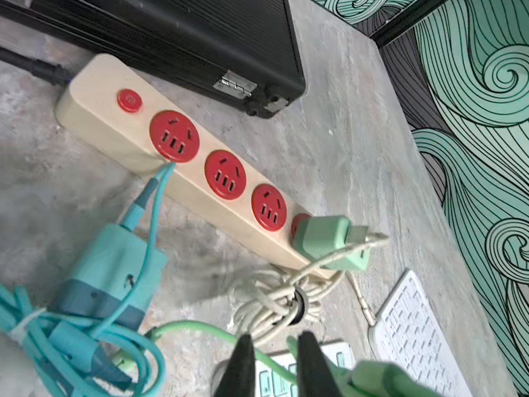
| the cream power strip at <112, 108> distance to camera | 20.2 centimetres |
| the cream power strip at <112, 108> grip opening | 5.2 centimetres |
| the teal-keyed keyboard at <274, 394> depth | 23.0 centimetres |
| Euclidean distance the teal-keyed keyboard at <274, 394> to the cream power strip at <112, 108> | 21.1 centimetres |
